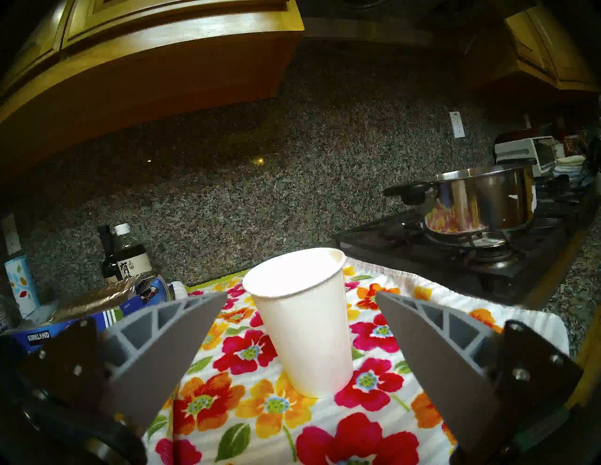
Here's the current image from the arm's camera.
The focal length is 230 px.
the cup at pixel column 302, row 325, width
(in cm) 6.4
Along its longest axis, how long is the cup at pixel column 302, row 325? (in cm) 12.5
Figure out whether the cup at pixel column 302, row 325 or the steel pot at pixel column 480, row 202 is nearer the camera. cup
